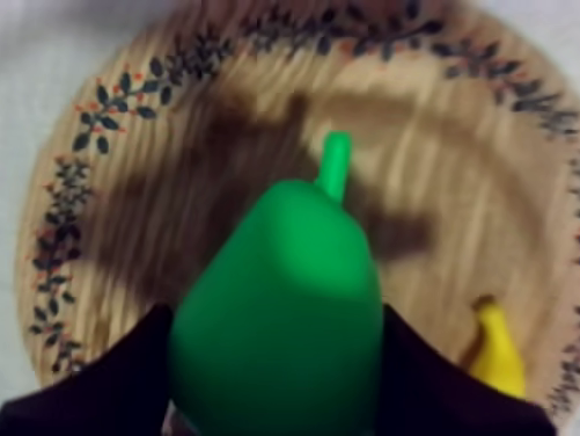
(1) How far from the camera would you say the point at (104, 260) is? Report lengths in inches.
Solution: approximately 7.4 in
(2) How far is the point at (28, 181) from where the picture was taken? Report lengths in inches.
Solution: approximately 7.2 in
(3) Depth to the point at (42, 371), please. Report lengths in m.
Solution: approximately 0.197 m
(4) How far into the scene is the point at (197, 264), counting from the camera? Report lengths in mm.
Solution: approximately 192 mm
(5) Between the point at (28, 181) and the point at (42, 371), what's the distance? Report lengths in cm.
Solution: approximately 9.7 cm
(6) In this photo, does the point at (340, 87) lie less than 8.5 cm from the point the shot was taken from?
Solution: no
